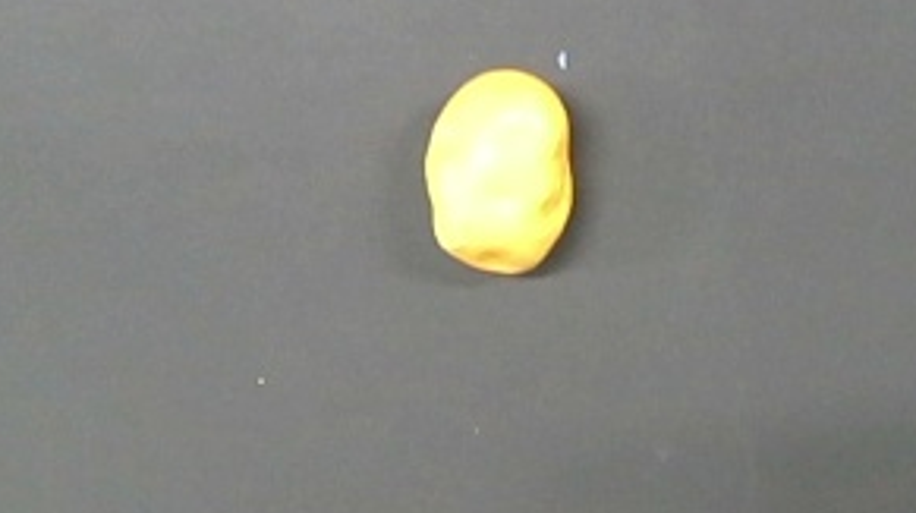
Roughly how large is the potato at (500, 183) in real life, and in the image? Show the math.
True size ≈ 9.3 cm
Edges: (500, 70), (500, 275)
Apparent size = 275 − 70 = 205 px
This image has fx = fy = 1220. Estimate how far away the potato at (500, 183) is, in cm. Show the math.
Distance from the camera = focal length × true size / apparent size = 1220 × 9.3 / 205 = 55.3 cm
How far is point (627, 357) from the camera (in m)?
0.60
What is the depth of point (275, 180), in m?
0.60
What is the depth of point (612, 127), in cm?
59.0
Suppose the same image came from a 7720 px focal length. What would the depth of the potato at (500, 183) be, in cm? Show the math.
Distance from the camera = focal length × true size / apparent size = 7720 × 9.3 / 205 = 350.2 cm
